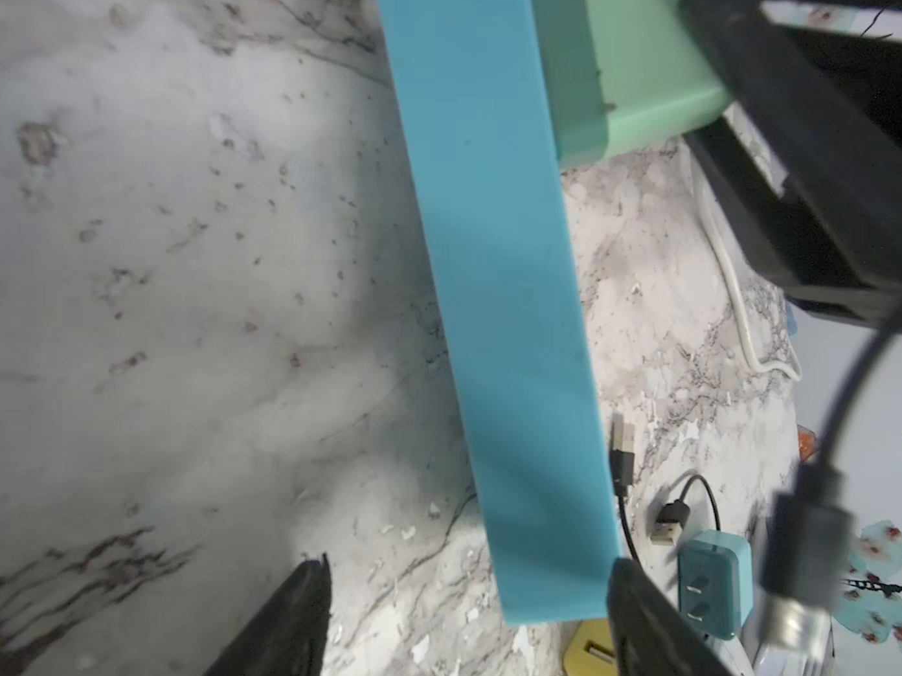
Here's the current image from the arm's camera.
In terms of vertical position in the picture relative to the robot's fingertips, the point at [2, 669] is further down.
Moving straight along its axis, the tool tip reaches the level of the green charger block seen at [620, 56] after 5.3 centimeters.
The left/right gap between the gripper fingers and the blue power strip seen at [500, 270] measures 0.8 centimeters right.
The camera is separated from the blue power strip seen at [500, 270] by 9.3 centimeters.
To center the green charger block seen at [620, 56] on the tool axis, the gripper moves 3.6 centimeters right and 9.5 centimeters up.
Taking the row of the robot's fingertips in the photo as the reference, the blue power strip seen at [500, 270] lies above it.
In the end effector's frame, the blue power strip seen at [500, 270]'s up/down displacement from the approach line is 5.6 centimeters up.
